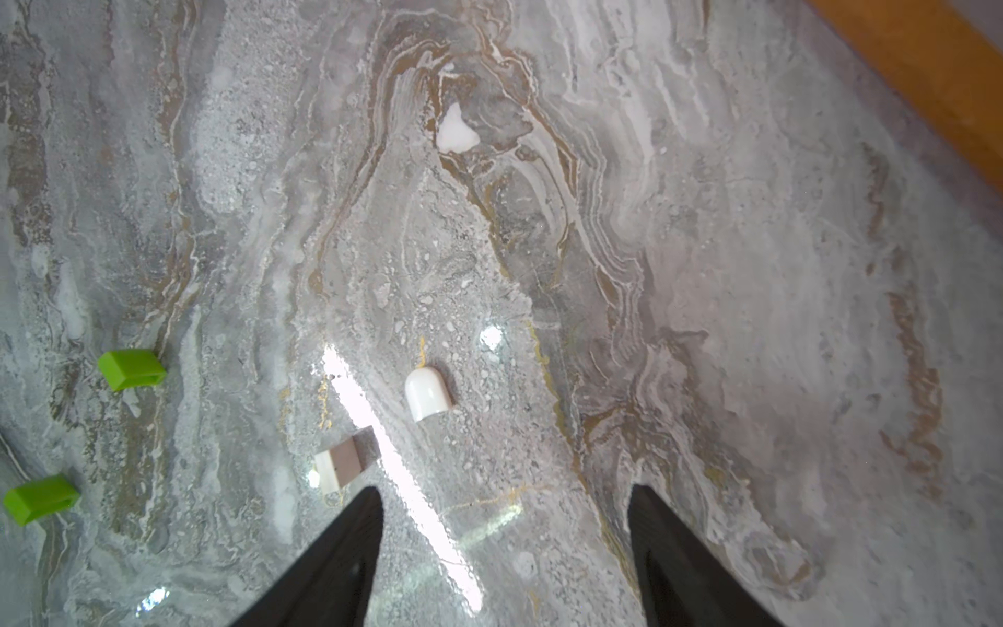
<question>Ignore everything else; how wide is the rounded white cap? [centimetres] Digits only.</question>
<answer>1.8</answer>
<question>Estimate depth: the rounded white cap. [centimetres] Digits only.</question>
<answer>14.8</answer>
